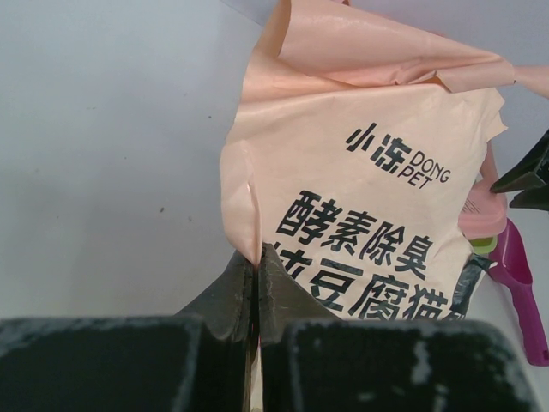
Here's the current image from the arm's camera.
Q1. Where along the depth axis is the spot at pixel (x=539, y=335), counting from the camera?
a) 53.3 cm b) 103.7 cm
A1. a

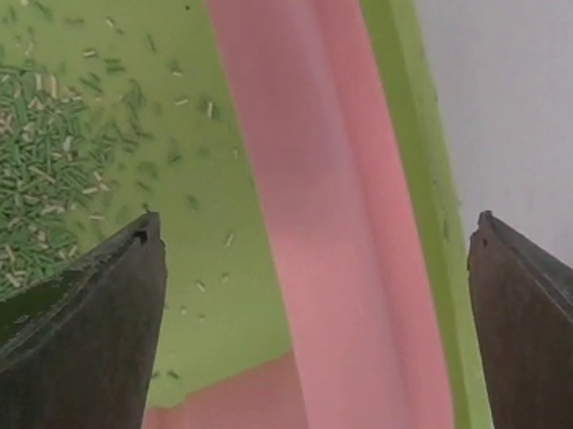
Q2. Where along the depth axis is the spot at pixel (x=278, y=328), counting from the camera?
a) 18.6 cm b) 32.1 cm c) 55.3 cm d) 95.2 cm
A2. b

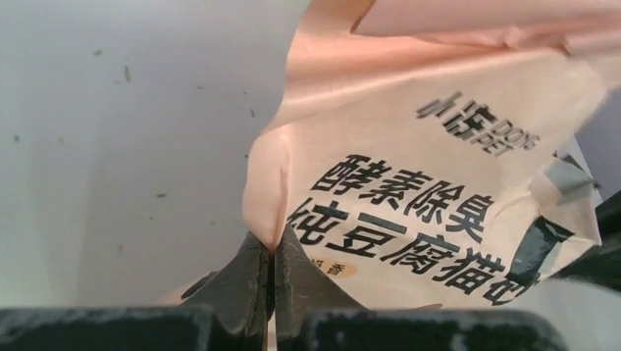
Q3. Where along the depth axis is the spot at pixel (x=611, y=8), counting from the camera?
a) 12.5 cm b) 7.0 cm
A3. a

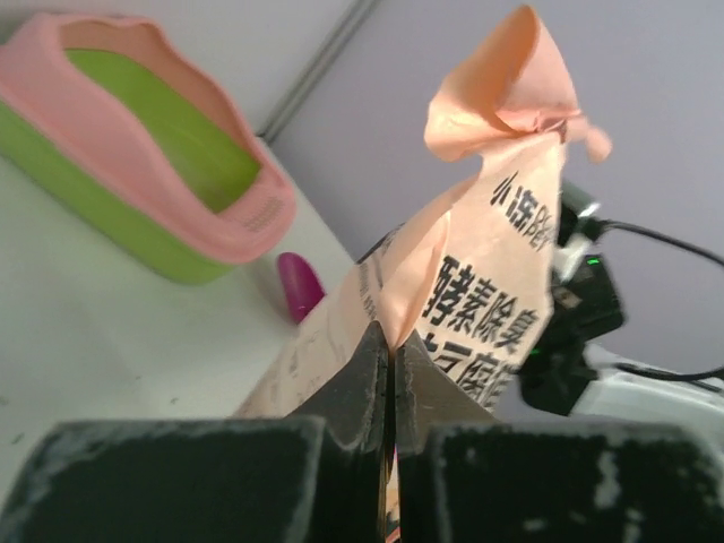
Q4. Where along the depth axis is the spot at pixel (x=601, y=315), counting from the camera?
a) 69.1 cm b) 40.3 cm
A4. b

